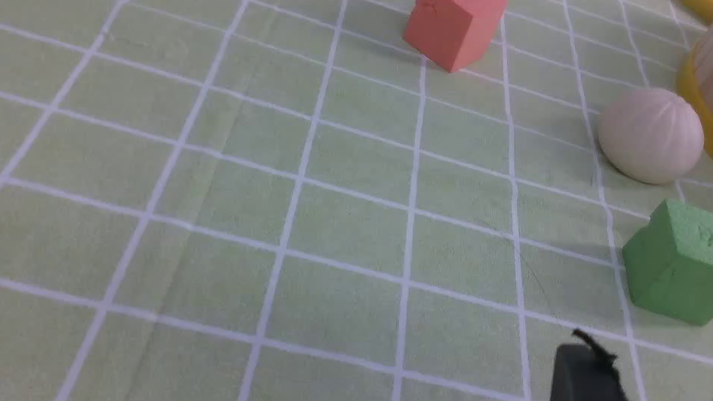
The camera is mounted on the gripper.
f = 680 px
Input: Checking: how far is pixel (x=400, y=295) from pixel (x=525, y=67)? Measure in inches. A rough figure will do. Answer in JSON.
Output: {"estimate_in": 8}
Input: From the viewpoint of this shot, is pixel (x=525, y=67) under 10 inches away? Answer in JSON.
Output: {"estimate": false}
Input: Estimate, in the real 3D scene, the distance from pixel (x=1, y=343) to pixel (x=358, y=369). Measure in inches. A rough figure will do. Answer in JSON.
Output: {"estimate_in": 4}
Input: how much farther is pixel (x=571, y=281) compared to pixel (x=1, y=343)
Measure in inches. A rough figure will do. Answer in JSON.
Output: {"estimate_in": 3}
